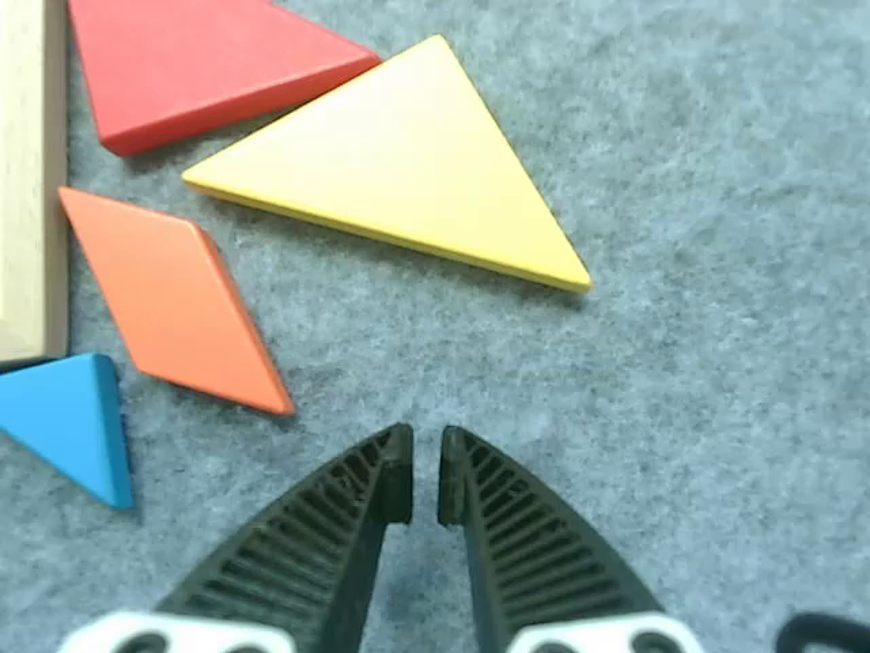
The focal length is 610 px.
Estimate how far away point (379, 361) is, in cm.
13.9
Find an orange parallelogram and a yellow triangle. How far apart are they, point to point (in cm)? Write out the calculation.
Orange parallelogram: at (170, 299), depth ≈ 13.4 cm
Yellow triangle: at (409, 170), depth ≈ 13.7 cm
Offset across the image ≈ 5.9 cm
Depth offset = 13.7 - 13.4 = 0.3 cm
Straight-line distance = √(offset across the image² + depth offset²) = √(5.9² + 0.3²) = 5.9 cm
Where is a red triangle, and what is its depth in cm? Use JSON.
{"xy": [189, 60], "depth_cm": 14.2}
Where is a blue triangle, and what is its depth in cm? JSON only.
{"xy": [68, 423], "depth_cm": 13.1}
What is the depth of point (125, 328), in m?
0.133
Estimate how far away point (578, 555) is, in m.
0.091
